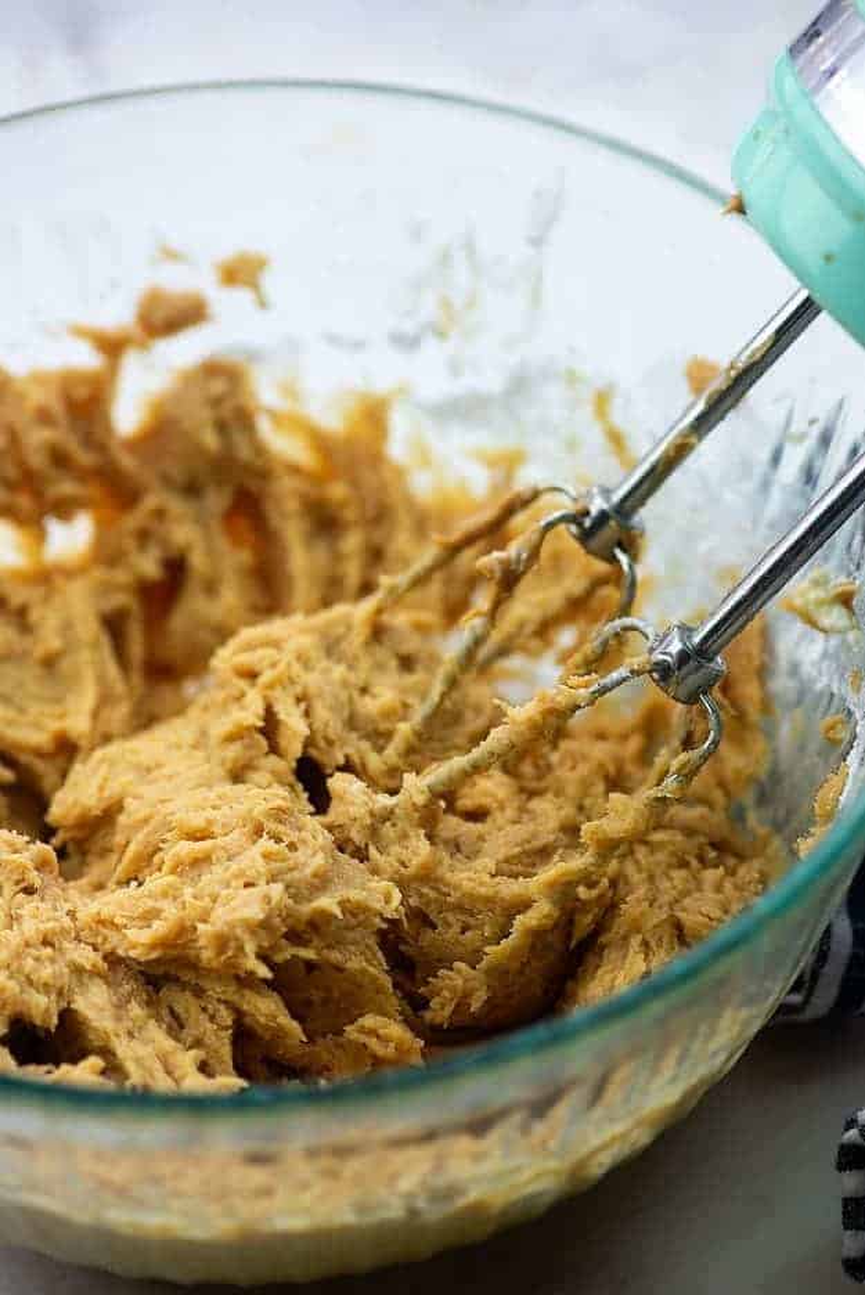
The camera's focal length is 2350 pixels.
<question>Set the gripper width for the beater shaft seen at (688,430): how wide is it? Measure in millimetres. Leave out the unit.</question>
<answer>7</answer>
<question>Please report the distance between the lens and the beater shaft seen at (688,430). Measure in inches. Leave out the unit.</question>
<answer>20.6</answer>
